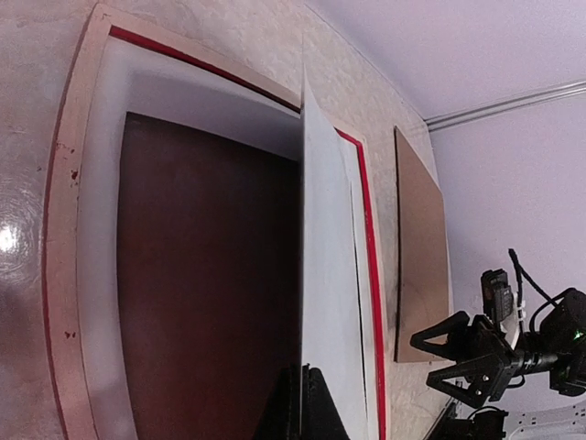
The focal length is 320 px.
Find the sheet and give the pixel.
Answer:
(326, 275)

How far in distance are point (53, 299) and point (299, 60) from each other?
34.0 cm

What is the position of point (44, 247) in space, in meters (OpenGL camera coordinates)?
(-0.114, -0.012, -0.117)

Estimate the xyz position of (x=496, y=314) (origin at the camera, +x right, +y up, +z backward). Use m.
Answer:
(0.217, -0.101, -0.289)

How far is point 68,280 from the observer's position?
12.2cm

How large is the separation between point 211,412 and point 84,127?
0.619 feet

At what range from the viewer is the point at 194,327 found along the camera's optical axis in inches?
7.48

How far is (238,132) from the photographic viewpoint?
24.9 centimetres

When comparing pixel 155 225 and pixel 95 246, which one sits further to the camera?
pixel 155 225

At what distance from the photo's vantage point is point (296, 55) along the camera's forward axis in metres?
0.34

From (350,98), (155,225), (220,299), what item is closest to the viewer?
(155,225)

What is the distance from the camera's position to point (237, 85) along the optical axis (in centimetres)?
25.1

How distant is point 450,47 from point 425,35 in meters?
0.07

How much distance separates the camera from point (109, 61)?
16.0 cm

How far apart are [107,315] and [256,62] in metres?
0.25

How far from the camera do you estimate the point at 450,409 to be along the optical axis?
0.61m

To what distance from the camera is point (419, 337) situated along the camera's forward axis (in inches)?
13.98

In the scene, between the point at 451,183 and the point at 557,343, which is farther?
the point at 451,183
